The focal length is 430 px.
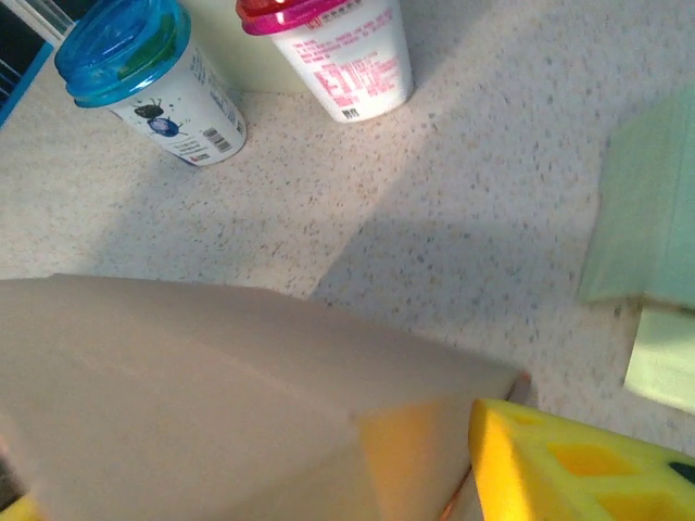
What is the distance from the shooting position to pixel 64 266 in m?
0.374

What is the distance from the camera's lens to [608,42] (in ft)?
0.832

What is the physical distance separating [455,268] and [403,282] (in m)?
0.029

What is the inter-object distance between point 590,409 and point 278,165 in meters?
0.251

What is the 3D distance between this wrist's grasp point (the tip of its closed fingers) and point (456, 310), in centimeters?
13.8

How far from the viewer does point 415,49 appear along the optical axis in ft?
1.041

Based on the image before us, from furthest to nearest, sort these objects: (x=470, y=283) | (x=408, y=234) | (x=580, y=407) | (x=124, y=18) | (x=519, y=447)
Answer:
1. (x=124, y=18)
2. (x=408, y=234)
3. (x=470, y=283)
4. (x=580, y=407)
5. (x=519, y=447)

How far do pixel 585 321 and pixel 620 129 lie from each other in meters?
0.102

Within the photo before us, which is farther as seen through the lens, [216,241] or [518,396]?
[216,241]

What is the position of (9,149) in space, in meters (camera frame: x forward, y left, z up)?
(0.530, 0.428, 0.146)

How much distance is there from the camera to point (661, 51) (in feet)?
0.779

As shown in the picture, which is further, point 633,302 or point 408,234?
point 408,234

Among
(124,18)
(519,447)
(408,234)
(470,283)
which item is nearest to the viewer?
(519,447)

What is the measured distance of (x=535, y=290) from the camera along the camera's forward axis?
0.685ft

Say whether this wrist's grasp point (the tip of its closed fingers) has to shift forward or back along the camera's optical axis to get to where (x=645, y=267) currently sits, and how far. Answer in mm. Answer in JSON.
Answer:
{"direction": "forward", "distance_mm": 70}

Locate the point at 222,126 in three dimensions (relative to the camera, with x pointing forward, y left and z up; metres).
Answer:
(0.319, 0.096, 0.104)

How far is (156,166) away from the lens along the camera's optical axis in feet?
1.260

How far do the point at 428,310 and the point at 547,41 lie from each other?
0.640ft

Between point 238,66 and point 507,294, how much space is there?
0.279 m

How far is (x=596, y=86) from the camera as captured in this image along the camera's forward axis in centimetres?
24.4

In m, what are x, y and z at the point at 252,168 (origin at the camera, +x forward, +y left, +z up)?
(0.330, 0.075, 0.075)

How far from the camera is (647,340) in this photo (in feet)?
0.572

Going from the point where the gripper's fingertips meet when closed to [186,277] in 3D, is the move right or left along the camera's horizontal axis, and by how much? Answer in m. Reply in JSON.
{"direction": "left", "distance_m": 0.119}

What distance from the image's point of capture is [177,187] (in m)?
0.358

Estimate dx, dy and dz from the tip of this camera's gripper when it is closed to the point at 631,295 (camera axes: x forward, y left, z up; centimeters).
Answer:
(7.3, -11.0, 2.2)

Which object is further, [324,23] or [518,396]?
[324,23]

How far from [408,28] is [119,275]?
30.1cm
